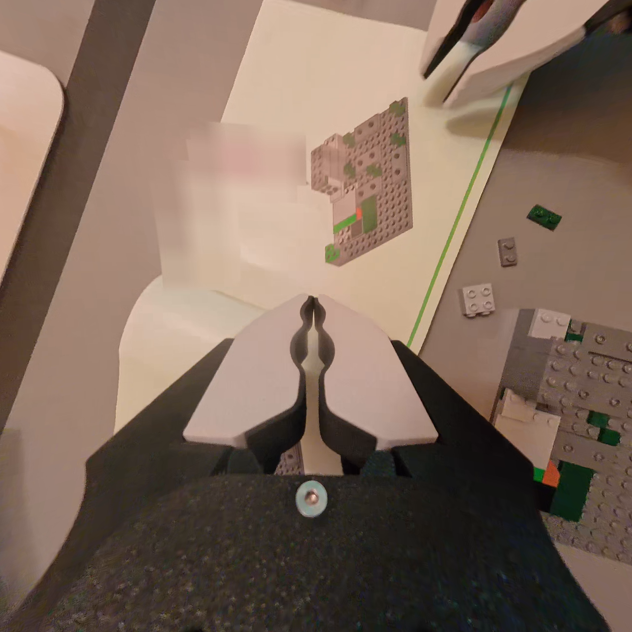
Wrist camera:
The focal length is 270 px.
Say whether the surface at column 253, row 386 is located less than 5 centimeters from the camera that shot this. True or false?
false
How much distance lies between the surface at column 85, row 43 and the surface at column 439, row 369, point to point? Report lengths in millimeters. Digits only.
344
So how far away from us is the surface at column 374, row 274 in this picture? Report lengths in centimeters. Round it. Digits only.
17
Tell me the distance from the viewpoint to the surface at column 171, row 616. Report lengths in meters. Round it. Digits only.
0.04
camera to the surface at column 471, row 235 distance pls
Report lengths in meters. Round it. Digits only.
0.17
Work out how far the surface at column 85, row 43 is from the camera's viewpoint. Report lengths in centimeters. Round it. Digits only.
20
